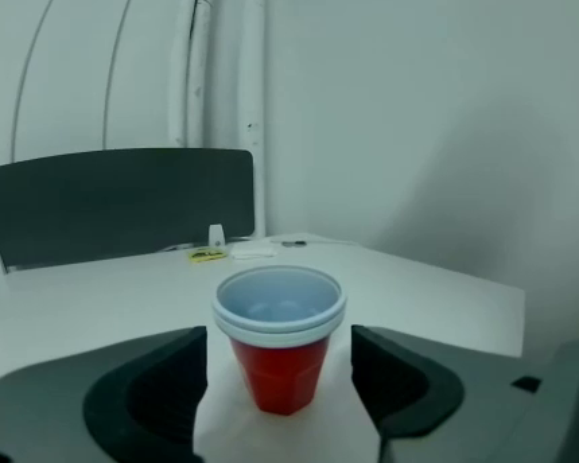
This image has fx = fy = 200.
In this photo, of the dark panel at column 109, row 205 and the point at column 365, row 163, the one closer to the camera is the dark panel at column 109, row 205.
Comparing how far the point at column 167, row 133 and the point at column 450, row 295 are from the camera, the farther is the point at column 167, row 133.
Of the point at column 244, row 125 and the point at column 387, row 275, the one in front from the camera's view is the point at column 387, row 275.
